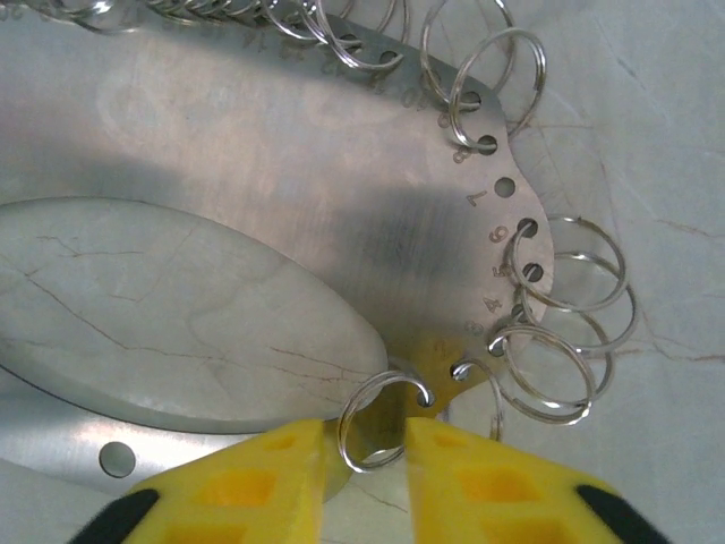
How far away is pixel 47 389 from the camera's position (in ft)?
0.359

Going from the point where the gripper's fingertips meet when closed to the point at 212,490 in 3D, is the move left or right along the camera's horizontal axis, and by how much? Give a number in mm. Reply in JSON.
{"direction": "left", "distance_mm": 25}

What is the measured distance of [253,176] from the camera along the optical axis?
0.100 m

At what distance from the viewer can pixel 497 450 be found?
74 millimetres

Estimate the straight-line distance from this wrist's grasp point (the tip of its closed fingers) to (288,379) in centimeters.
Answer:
2.3

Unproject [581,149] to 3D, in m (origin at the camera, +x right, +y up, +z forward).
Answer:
(0.047, 0.026, 0.093)

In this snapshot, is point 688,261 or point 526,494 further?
point 688,261

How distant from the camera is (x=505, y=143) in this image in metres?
0.094

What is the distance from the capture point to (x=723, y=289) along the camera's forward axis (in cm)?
9.3

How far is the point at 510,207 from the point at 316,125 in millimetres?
46

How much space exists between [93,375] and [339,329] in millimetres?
62

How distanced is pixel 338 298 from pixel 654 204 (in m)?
0.070

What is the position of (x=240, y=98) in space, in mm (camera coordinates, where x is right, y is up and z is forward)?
(-26, 39, 98)

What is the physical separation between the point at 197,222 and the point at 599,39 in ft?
0.312

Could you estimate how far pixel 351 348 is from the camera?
10.1 cm

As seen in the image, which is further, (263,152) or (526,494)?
(263,152)

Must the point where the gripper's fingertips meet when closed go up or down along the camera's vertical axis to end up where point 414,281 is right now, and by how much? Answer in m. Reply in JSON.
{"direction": "up", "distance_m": 0.033}

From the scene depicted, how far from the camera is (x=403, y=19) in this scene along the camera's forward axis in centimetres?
9.4

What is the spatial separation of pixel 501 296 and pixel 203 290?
0.222ft

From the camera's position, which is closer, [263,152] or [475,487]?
[475,487]

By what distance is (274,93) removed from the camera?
0.098 meters

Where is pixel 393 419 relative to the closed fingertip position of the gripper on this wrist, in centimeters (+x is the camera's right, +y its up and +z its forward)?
(0.7, 0.2, 0.8)

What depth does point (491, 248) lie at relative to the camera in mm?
97

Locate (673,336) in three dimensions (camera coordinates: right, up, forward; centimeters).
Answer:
(6.8, -1.3, 9.5)

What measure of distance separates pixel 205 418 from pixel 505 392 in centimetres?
7.0
